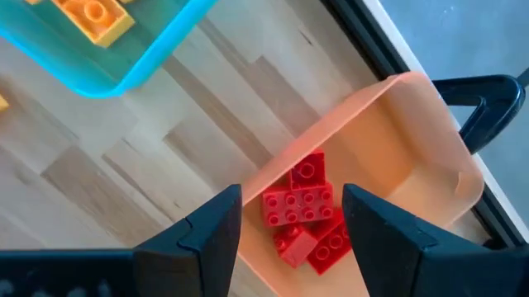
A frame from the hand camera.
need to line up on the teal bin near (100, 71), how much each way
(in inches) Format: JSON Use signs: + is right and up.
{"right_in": -5.8, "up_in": 1.6}

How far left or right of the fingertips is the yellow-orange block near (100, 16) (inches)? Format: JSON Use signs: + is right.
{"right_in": -5.2}

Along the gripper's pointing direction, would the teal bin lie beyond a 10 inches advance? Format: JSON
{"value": false}

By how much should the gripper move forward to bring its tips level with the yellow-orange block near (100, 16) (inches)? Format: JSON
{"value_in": 4.5}

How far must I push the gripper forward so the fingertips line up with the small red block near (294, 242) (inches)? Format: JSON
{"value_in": 3.7}

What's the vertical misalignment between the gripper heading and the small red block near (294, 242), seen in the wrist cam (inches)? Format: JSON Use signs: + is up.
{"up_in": -4.0}

